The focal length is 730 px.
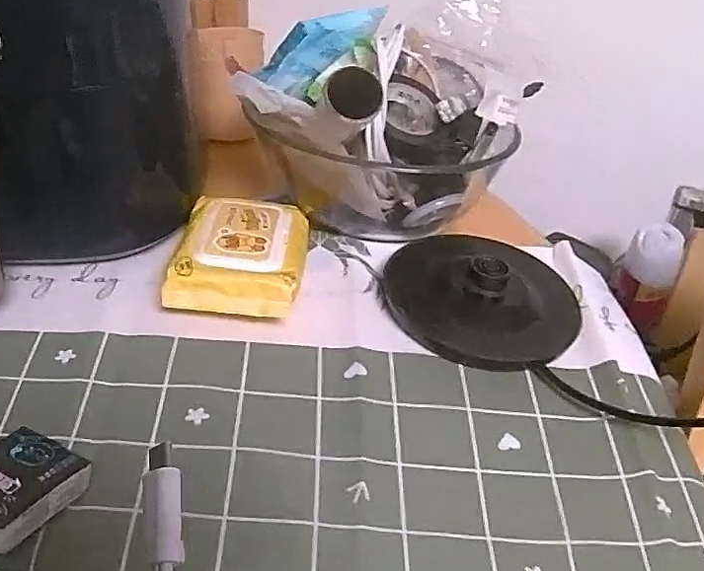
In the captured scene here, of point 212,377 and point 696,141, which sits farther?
point 696,141

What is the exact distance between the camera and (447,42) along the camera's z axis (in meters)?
0.64

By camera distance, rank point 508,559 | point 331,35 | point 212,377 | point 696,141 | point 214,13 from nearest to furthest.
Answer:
point 508,559 < point 212,377 < point 331,35 < point 214,13 < point 696,141

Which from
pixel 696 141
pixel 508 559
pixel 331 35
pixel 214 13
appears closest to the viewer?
pixel 508 559

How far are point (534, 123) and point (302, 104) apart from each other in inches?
18.25

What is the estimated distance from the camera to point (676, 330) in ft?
2.74

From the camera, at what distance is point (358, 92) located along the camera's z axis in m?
0.42

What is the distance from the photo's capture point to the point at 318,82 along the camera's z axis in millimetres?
529

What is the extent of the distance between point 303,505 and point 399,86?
33.8cm

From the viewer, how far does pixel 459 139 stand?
1.785 ft

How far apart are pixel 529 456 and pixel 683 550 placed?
0.11 m

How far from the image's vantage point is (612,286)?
83.5 cm

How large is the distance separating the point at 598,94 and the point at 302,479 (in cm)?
64.0

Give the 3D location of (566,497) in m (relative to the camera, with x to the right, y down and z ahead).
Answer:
(0.131, 0.118, 0.416)

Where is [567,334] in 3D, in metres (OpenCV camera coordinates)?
(0.156, 0.030, 0.520)

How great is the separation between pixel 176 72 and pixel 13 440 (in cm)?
29.9

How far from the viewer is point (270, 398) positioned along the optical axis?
454 millimetres

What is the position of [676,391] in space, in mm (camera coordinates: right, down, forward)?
(253, 67, 529)

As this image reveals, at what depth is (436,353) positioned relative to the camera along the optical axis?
50.6 centimetres

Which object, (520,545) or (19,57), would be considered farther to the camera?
(19,57)

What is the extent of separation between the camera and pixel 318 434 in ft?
1.43

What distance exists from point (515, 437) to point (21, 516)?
0.971ft

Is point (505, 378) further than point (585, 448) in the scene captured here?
Yes
